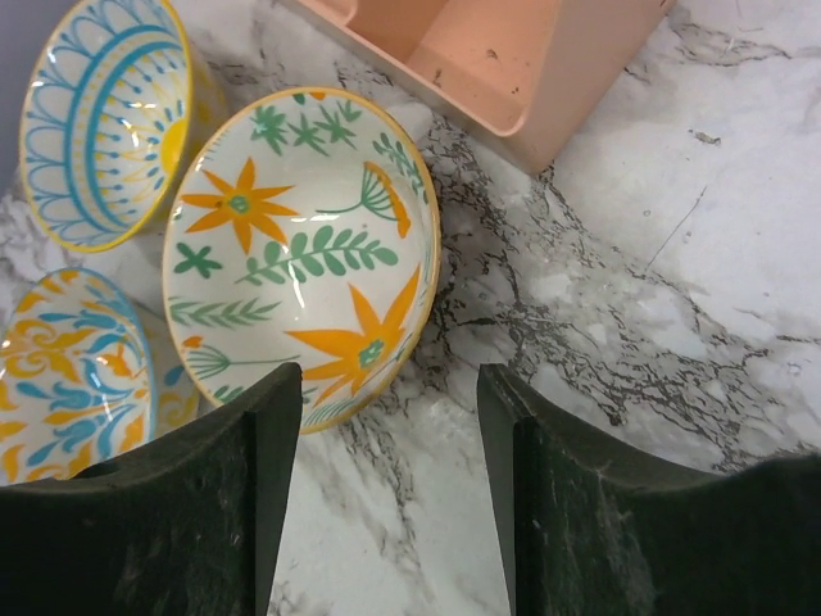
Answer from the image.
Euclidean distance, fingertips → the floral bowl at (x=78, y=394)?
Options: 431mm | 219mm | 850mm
219mm
